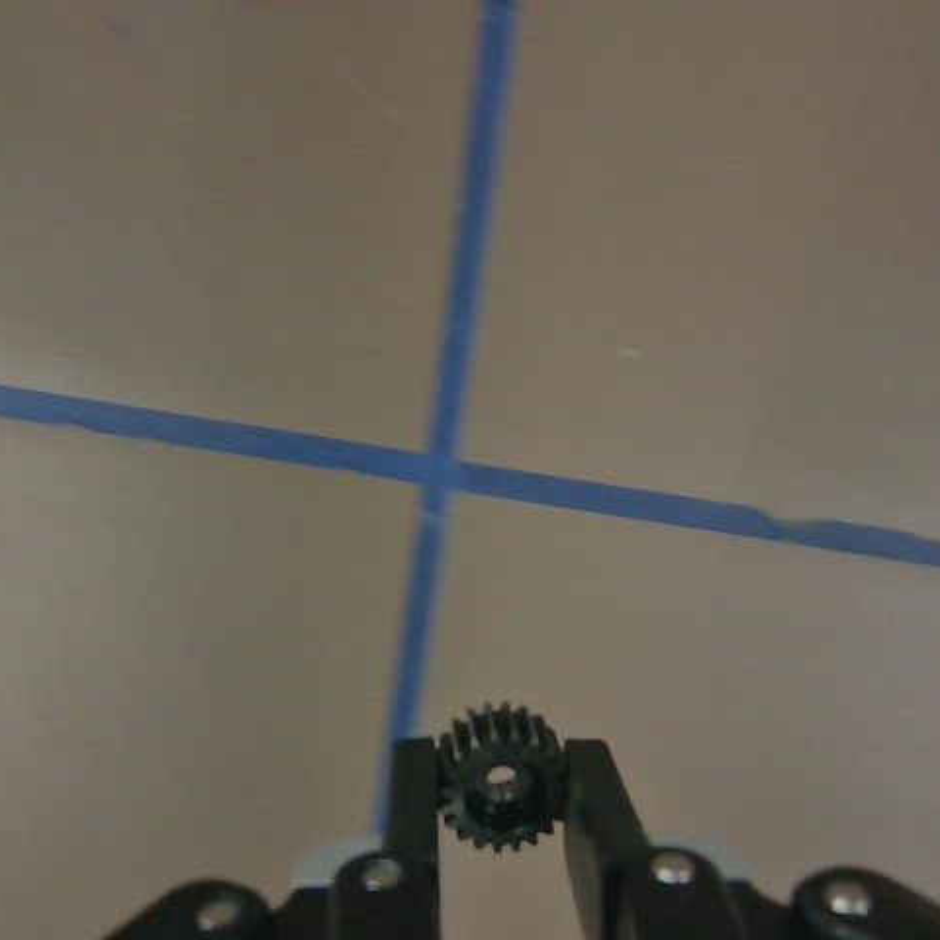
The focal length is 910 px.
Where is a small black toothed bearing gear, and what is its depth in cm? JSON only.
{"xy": [500, 754], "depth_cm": 14.6}
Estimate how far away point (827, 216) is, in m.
0.280
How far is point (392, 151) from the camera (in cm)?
27.3
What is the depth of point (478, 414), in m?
0.290
